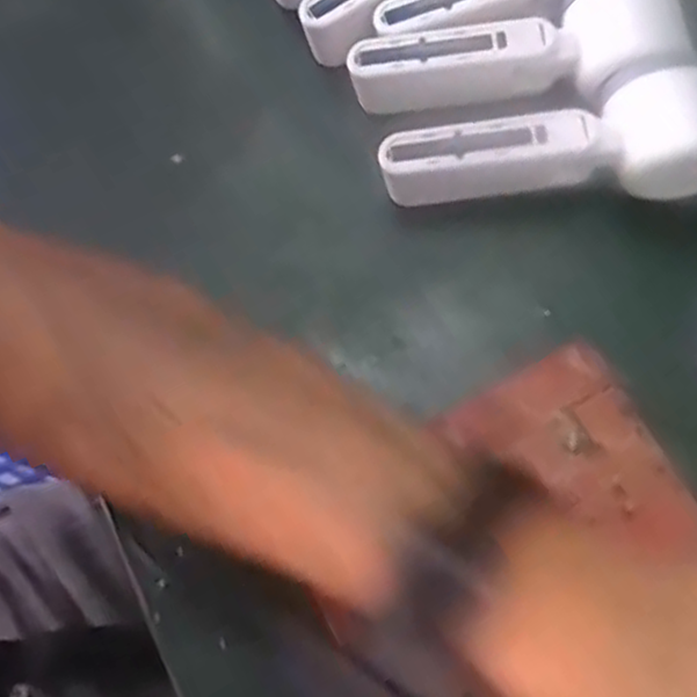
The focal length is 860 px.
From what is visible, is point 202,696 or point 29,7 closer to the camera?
point 202,696

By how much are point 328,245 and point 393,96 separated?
0.269 feet

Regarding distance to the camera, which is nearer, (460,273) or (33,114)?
(460,273)

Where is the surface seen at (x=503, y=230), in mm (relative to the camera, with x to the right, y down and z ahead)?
(75, -57, 405)

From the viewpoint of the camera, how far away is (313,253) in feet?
1.43

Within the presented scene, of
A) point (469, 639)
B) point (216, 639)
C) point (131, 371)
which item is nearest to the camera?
point (469, 639)

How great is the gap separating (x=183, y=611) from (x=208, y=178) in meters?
0.22

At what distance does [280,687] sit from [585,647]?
16.2cm

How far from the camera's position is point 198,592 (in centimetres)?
37.9

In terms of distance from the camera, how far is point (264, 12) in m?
0.46

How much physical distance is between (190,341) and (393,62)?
0.20 metres

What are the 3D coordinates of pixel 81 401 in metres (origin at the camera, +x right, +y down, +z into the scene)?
(-0.078, 0.015, 0.268)

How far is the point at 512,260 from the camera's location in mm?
401

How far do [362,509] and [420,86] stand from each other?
229 millimetres

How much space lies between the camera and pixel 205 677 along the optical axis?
0.38 meters

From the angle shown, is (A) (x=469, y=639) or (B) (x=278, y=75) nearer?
(A) (x=469, y=639)

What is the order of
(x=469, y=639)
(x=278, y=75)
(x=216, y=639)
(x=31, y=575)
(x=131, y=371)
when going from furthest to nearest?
(x=31, y=575) > (x=278, y=75) > (x=216, y=639) > (x=131, y=371) > (x=469, y=639)

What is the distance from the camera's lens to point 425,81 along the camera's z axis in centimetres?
40.7

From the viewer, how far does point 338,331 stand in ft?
1.37

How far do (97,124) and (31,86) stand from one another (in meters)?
0.04

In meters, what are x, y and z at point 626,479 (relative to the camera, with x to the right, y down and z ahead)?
(0.110, 0.051, 0.338)

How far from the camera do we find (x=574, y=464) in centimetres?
34.3

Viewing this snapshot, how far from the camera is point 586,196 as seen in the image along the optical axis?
395mm
